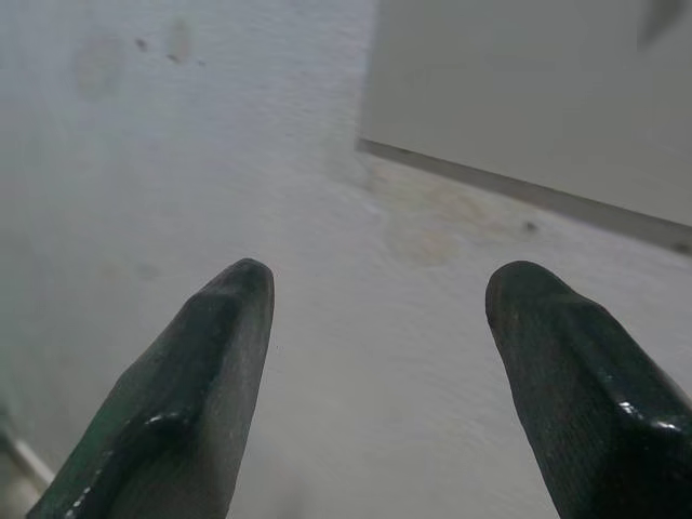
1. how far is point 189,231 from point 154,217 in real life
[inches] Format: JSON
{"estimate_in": 2}
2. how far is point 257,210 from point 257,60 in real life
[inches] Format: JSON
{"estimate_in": 3}
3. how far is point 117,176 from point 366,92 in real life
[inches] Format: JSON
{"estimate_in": 10}
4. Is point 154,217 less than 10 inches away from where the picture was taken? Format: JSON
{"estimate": false}
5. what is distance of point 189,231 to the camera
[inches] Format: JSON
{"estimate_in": 13}
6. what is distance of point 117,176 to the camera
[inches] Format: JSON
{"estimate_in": 15}
